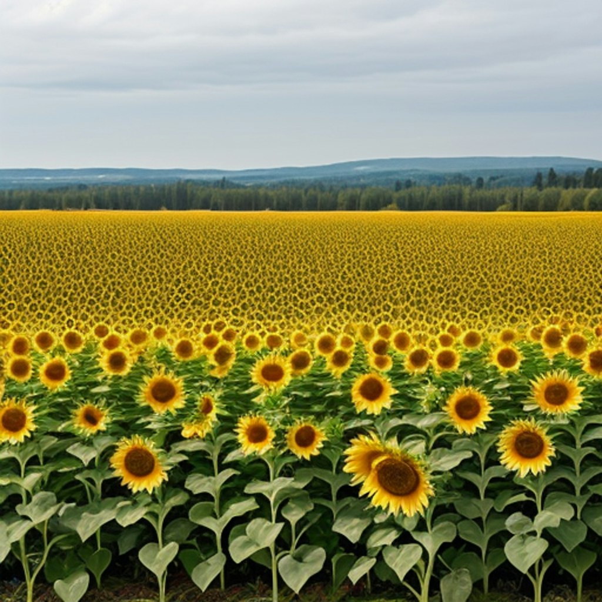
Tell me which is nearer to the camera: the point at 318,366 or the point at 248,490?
the point at 248,490

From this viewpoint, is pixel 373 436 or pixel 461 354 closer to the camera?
pixel 373 436

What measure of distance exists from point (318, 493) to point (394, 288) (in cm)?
1577

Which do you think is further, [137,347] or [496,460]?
[137,347]

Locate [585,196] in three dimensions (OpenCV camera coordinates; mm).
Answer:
(20044, -7343, 65750)

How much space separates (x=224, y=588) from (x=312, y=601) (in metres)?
0.55

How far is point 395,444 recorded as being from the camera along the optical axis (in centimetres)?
483

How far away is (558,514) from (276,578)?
1652 mm

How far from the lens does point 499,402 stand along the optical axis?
585 cm

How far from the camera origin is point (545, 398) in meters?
5.49

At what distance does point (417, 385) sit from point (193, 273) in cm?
1752

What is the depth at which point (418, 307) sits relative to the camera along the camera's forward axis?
64.7 feet

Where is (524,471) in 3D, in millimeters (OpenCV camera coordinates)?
(1225, 938, 5129)

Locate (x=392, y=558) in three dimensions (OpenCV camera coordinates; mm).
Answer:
(497, 1402, 5082)

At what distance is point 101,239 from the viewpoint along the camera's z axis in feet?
90.8

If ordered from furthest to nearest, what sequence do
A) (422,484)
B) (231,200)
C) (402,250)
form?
1. (231,200)
2. (402,250)
3. (422,484)

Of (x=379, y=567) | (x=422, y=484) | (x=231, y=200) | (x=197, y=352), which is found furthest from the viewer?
(x=231, y=200)

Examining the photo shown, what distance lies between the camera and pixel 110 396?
6.18 metres

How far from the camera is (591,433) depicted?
5430mm

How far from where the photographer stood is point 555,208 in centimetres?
6875

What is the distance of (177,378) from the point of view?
584cm

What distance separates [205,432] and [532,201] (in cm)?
7031

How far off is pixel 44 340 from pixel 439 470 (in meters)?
3.38
